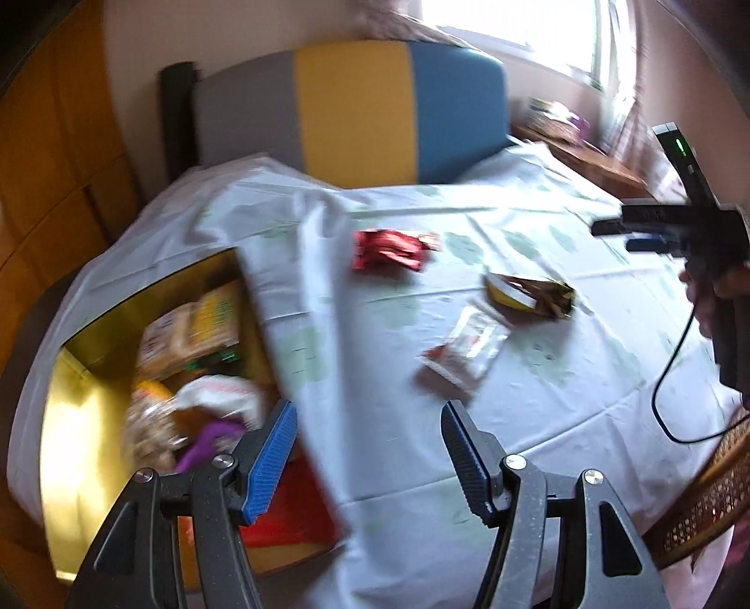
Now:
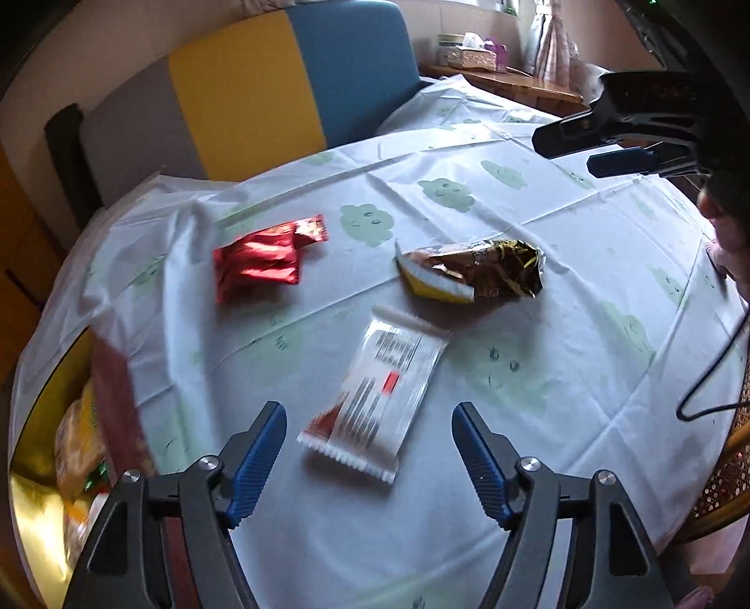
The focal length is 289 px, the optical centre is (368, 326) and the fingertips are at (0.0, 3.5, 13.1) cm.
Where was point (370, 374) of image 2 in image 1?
[465, 333]
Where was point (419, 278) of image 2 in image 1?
[500, 289]
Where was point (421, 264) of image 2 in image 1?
[503, 280]
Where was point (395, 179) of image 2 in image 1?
[486, 223]
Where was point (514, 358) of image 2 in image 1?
[549, 353]
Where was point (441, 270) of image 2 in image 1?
[517, 286]
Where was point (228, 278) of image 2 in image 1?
[369, 253]
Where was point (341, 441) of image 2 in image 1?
[444, 364]
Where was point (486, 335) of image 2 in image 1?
[535, 335]
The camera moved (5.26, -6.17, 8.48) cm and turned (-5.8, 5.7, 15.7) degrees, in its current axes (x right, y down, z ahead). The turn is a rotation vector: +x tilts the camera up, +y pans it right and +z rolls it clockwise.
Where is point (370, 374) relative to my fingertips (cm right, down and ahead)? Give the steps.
In image 1: (465, 333)
Lens distortion: small
Without the rotation = (465, 333) rotated by (5.8, -5.7, -15.7) degrees = (429, 282)
Parallax in y = 282 − 374 = -92 px
Pixels from centre = 282 − 326 = -44 px
Depth = (focal length × move down − pixels from centre × move ahead) / parallax = (289 × (-6.17) − (-44) × 8.48) / (-92) = (-1783.13 − (-373.12)) / (-92) = -1410.01 / (-92) = 15.3 cm
Right of the camera = (x − centre x) × depth / focal length = (370 − 368) × 15.3 / 289 = 0.1 cm
Down from the camera = (y − centre y) × depth / focal length = (374 − 326) × 15.3 / 289 = 2.5 cm
From the fingertips = (right, down, depth) − fingertips = (0.1, 2.5, 15.3) − (0.0, 3.5, 13.1) = (0.1, -1.0, 2.2) cm
Between the fingers? no
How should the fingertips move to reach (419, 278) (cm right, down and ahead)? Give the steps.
In image 1: (500, 289)
Lens distortion: too large to triangulate
Depth by eye ≈ 17.6 cm
Right of the camera = (x − centre x) × depth / focal length = (419 − 368) × 17.6 / 289 = 3.1 cm
Down from the camera = (y − centre y) × depth / focal length = (278 − 326) × 17.6 / 289 = -2.9 cm
From the fingertips = (right, down, depth) − fingertips = (3.1, -2.9, 17.6) − (0.0, 3.5, 13.1) = (3.1, -6.4, 4.5) cm
Between the fingers? no
